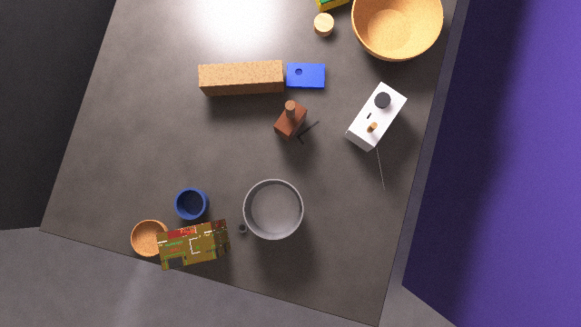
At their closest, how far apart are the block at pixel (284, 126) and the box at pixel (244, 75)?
~4 cm
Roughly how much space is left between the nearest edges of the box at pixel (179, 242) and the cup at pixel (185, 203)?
~1 cm
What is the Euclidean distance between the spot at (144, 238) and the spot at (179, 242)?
~17 cm
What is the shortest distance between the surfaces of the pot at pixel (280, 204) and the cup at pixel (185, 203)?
~8 cm
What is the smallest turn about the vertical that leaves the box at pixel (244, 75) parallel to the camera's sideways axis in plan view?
~4°
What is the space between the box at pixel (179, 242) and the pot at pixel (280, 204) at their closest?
~5 cm
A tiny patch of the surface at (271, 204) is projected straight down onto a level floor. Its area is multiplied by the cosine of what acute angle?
~0°
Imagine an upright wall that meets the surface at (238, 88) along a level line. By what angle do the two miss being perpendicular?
~89°
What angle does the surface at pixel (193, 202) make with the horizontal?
~0°
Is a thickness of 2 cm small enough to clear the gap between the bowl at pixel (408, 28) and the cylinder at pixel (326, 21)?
yes
